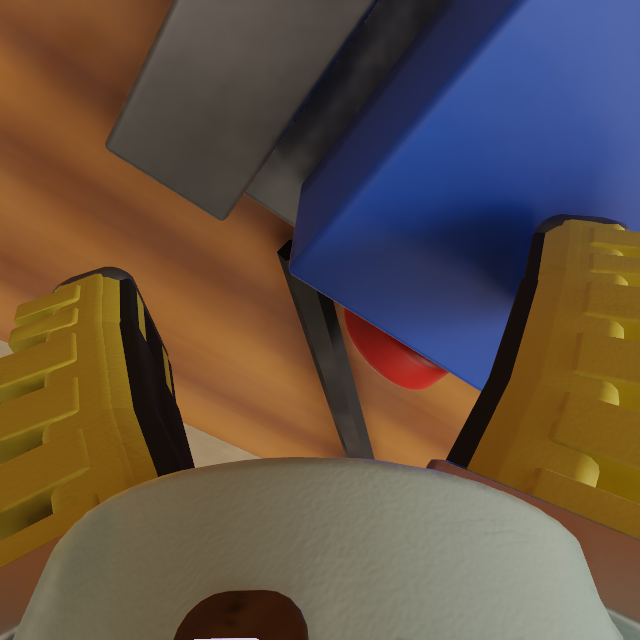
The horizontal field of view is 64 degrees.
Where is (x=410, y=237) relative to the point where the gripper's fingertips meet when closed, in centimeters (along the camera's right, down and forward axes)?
(1.8, -1.7, 0.0)

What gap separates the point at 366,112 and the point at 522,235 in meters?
0.054

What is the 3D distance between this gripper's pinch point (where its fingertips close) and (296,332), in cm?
10.9

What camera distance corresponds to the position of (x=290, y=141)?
0.157 meters

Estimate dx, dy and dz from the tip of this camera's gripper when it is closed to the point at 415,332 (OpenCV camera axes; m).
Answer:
(0.023, 0.005, 0.018)

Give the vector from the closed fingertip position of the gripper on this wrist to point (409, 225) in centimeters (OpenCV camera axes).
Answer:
(1.8, -2.0, -0.2)

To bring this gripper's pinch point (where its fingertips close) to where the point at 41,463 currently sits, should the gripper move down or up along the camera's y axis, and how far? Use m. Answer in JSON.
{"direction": "down", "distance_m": 0.022}

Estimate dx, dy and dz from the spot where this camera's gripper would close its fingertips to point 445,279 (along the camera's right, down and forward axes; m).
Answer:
(0.028, -0.008, 0.007)

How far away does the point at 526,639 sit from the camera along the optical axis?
0.038 meters

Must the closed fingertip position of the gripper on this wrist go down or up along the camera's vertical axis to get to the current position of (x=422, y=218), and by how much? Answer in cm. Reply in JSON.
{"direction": "up", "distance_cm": 2.1}

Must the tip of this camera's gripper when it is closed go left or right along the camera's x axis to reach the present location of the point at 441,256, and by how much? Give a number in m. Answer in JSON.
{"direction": "right", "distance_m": 0.026}

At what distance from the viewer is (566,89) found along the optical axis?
0.097 metres

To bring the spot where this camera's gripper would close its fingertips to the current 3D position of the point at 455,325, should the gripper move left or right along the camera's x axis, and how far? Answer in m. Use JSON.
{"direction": "right", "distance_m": 0.033}

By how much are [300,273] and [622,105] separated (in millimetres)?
75

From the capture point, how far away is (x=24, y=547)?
63 millimetres

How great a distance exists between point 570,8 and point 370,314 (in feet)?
0.246

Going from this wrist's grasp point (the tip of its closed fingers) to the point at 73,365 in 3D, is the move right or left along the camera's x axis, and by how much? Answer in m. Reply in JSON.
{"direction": "left", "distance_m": 0.046}

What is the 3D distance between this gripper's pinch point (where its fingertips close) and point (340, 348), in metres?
0.103

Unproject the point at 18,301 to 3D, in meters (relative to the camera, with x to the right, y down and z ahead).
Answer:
(-0.131, -0.008, 0.222)

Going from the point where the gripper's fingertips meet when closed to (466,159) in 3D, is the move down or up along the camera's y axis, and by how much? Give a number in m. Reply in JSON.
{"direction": "up", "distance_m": 0.032}
